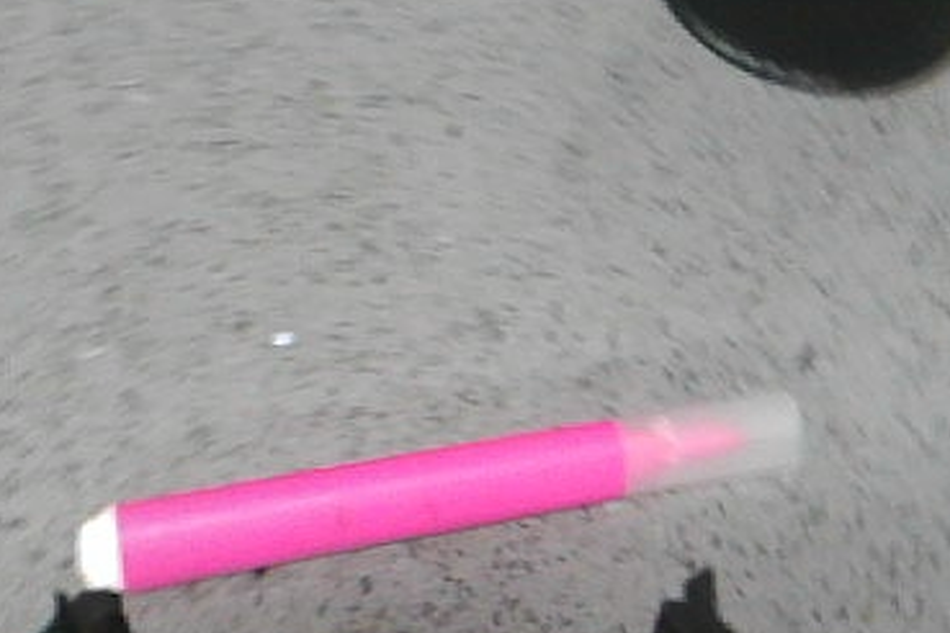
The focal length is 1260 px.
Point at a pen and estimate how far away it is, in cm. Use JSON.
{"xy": [397, 503], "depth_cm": 22.2}
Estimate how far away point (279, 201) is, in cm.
26.8
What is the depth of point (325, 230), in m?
0.27
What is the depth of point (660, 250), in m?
0.27
